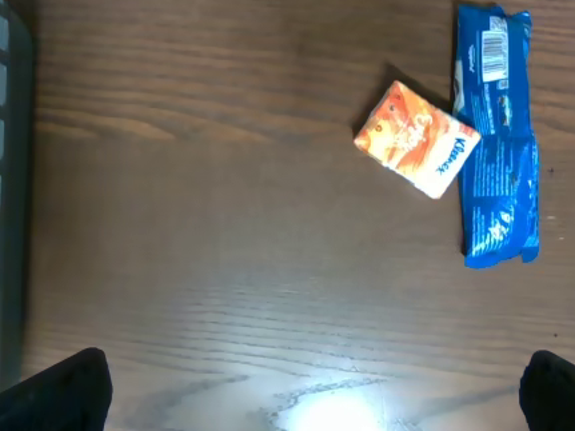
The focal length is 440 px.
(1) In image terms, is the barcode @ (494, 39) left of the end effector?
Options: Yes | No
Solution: No
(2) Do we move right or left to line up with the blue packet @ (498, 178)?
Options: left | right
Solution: right
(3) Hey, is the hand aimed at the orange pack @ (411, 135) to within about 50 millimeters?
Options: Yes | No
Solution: No
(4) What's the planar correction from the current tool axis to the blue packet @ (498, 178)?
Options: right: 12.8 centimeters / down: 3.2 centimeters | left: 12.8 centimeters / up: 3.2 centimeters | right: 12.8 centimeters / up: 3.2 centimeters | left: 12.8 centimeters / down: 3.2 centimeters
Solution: right: 12.8 centimeters / down: 3.2 centimeters
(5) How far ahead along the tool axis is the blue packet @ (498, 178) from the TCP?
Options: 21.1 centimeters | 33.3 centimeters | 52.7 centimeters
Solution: 21.1 centimeters
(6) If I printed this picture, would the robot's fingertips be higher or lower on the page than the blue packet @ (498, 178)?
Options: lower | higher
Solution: lower
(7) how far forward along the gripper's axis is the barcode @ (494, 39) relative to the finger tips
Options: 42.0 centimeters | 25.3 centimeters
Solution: 25.3 centimeters
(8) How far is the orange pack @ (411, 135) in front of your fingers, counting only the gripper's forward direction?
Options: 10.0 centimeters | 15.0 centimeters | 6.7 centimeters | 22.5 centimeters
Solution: 22.5 centimeters
